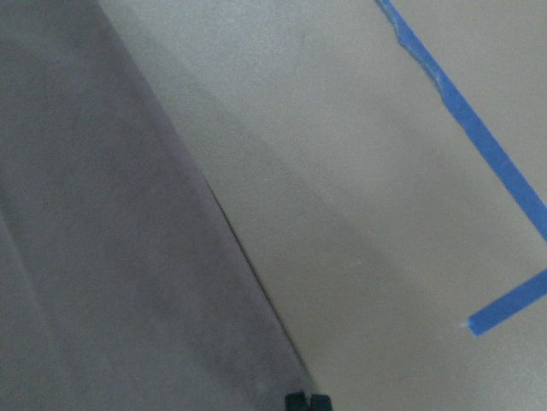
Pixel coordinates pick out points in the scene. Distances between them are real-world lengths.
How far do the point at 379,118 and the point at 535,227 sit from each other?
0.313 ft

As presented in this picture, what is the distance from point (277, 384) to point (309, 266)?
61mm

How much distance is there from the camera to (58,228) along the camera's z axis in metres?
0.229

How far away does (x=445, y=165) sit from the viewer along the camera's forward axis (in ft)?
0.677

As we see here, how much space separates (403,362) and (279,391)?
0.068 metres

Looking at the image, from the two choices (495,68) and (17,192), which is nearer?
(495,68)

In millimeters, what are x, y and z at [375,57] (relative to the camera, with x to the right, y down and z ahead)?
(55, -80, 217)

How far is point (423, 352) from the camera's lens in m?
0.200

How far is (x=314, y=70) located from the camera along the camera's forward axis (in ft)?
0.724

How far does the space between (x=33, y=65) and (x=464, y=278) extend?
0.278 m

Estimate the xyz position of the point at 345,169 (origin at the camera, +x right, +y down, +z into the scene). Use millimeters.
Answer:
(38, -19, 213)

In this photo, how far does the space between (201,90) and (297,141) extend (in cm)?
6.4

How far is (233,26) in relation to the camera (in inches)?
9.04

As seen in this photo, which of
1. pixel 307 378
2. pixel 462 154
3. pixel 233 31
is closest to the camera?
pixel 307 378

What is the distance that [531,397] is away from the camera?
19.1 cm

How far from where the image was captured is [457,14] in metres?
0.213

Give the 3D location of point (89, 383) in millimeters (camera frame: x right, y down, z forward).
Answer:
(-98, 94, 208)

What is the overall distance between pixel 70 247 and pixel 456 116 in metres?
0.224

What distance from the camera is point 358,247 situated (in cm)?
20.9

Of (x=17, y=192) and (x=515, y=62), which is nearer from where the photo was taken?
(x=515, y=62)

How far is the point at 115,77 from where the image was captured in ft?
0.775

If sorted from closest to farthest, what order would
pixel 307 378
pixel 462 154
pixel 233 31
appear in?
pixel 307 378, pixel 462 154, pixel 233 31
